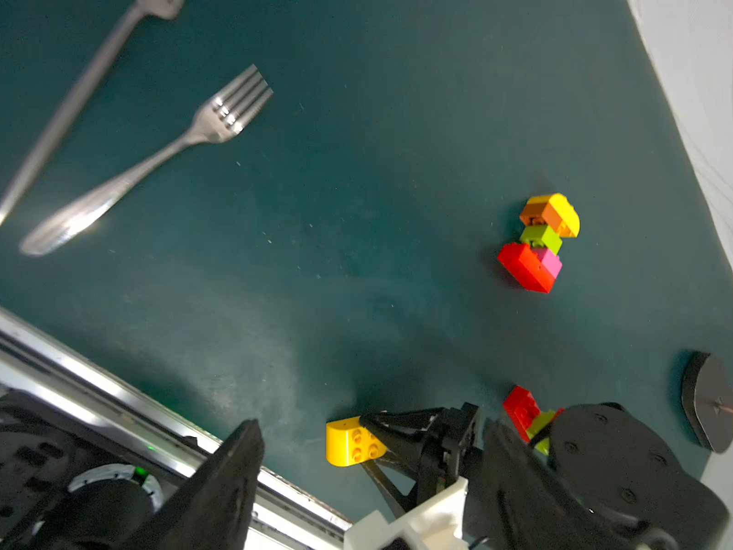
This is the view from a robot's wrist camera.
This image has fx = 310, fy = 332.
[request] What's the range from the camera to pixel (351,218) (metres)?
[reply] about 0.279 metres
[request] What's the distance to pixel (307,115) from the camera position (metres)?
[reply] about 0.258 metres
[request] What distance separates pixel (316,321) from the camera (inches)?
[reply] about 10.8 inches
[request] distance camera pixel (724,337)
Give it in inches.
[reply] about 22.1 inches
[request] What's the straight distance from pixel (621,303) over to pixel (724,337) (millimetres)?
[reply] about 337 millimetres
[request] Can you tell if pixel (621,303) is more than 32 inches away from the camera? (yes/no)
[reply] no
